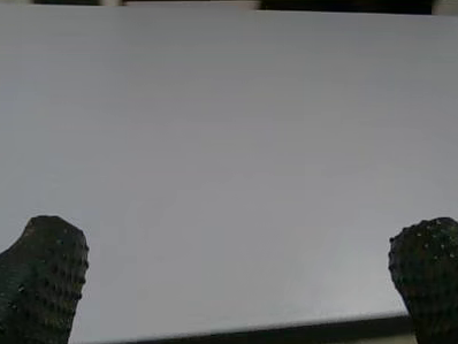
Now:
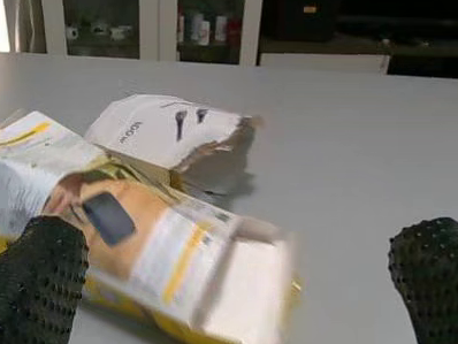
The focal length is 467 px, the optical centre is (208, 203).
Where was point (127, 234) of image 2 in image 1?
out of view
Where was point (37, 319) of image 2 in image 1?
on the gripper
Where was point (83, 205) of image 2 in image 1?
out of view
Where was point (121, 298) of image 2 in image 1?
out of view
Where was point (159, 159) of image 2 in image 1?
out of view
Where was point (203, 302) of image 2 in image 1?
out of view
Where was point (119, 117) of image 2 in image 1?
out of view
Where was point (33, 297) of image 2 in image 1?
on the gripper
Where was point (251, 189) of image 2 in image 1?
out of view
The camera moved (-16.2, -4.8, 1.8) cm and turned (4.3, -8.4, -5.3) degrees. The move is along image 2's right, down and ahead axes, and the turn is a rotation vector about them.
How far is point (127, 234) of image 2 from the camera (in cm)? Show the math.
In image 1: out of view, so can't triangulate
Depth by eye ~ 20.9 cm
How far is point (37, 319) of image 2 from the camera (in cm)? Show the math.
In image 1: it moves with the camera, so can't triangulate
Depth by eye ~ 7.5 cm
